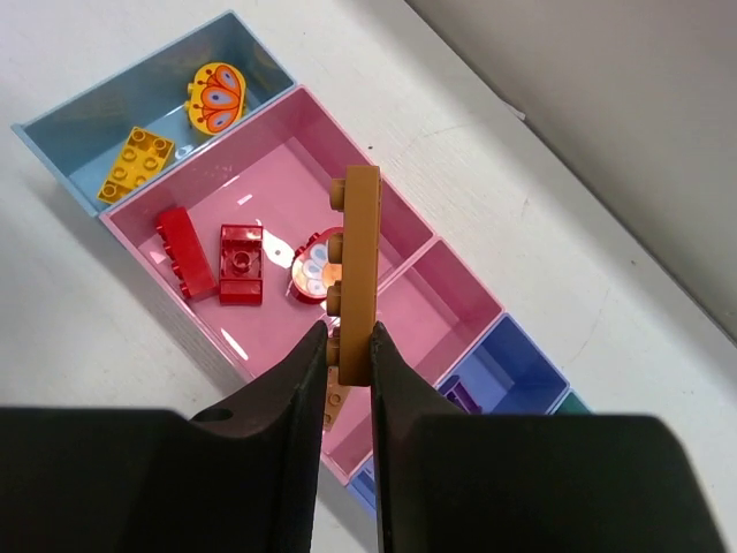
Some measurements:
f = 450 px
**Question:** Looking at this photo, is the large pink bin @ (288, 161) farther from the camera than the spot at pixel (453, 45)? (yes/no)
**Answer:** no

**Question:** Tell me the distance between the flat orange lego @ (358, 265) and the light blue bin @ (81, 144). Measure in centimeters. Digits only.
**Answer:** 29.6

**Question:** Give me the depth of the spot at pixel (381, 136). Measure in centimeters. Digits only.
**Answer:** 41.7

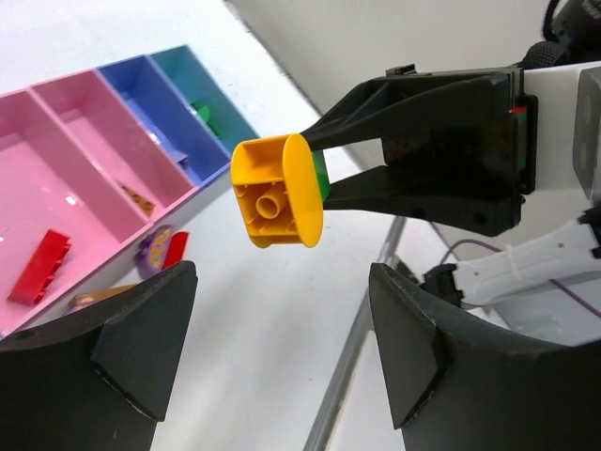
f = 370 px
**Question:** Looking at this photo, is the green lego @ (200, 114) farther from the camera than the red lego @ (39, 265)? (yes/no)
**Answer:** yes

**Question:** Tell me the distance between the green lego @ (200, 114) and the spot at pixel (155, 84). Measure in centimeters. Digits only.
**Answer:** 6.5

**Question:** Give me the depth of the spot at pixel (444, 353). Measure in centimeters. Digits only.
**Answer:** 7.3

